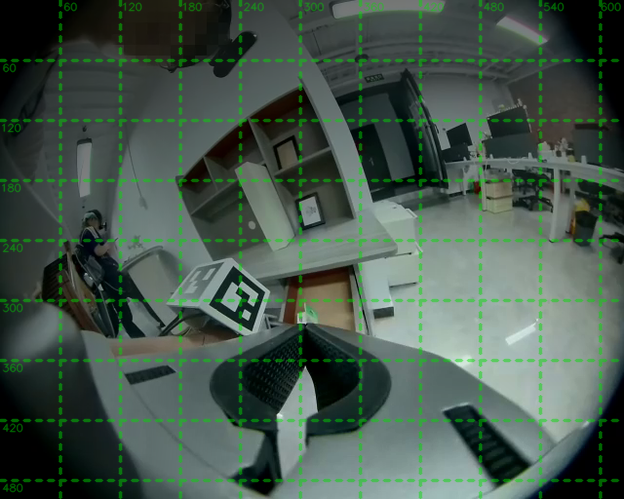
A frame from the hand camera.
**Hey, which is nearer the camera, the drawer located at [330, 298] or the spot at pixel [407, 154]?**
The drawer located at [330, 298].

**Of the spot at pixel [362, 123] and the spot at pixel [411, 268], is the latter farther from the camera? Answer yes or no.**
No.

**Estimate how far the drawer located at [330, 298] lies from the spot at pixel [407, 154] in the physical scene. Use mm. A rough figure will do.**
Approximately 5098 mm.

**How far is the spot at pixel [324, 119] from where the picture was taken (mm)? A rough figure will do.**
Approximately 503 mm.

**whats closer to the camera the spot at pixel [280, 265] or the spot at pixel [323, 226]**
The spot at pixel [280, 265].

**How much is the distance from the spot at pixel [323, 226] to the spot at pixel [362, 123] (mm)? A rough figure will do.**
Approximately 4892 mm.

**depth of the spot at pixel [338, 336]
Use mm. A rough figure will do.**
Approximately 86 mm.

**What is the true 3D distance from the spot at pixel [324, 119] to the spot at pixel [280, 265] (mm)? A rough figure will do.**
Approximately 625 mm.

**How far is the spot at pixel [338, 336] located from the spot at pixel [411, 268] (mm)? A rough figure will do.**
Approximately 1108 mm.

